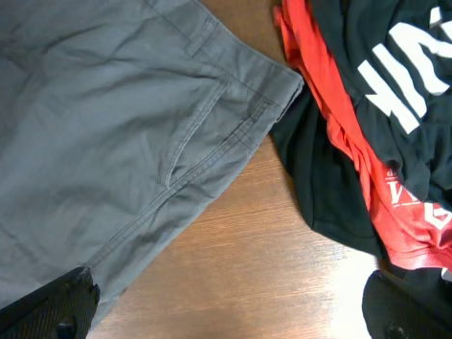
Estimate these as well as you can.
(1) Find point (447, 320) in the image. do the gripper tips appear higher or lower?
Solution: higher
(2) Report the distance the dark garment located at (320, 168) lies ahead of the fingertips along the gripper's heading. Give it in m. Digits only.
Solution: 0.230
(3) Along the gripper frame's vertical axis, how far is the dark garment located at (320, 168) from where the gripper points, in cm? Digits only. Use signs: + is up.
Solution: -6.2
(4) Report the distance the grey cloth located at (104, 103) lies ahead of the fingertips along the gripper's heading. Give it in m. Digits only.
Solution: 0.280
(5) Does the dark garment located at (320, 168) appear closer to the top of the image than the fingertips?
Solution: yes
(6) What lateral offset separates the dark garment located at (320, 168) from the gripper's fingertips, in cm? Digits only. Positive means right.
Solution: 9.5
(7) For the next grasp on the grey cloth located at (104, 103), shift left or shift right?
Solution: left
